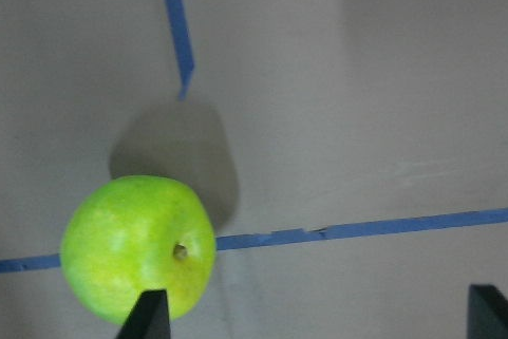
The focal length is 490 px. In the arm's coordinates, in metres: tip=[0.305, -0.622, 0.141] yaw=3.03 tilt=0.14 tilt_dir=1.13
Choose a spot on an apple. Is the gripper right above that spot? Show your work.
Apple: at (139, 237)
Spot straight below the gripper: (309, 159)
Offset right in the image ≈ -0.088 m
Offset up in the image ≈ -0.023 m
Image right, in the arm's axes = (cos(yaw), sin(yaw)) = (cos(3.03), sin(3.03)) = (-0.994, 0.111)
Image up, in the arm's axes = (-sin(yaw), cos(yaw)) = (-0.111, -0.994)
Move = offset right * image right + offset up * image up = -0.088 * (-0.994, 0.111) + (-0.023) * (-0.111, -0.994) = (0.090, 0.013) m
New position = tip + move = (0.305, -0.622) + (0.090, 0.013) = (0.395, -0.609) m
Distance to move = sqrt(0.090^2 + 0.013^2) = 0.091 m
Lined up (within 0.02 m)? 0.091 >= 0.02, so no
